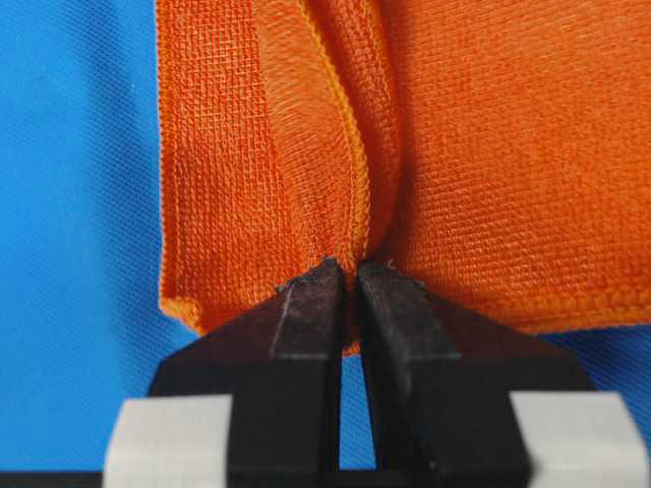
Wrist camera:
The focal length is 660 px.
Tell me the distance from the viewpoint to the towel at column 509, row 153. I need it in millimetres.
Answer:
174mm
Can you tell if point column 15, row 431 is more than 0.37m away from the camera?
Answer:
nope
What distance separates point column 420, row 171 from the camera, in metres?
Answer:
0.18m
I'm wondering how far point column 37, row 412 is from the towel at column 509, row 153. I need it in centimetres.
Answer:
16cm
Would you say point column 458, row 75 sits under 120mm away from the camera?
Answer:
nope
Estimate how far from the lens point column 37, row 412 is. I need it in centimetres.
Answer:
20cm
